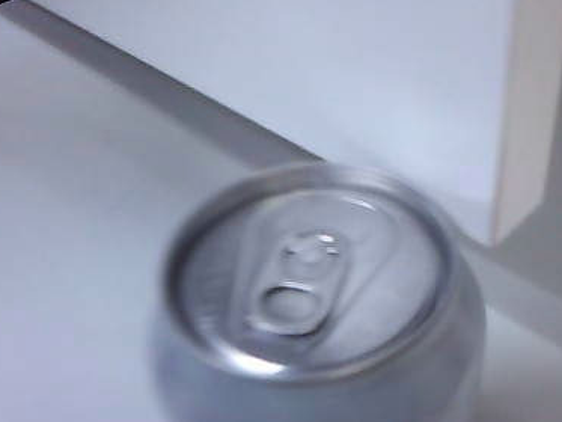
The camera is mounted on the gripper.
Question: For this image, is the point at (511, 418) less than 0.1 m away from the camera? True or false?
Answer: False

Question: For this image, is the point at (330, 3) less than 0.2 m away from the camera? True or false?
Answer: True

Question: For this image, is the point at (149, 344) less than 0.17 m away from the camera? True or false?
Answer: False

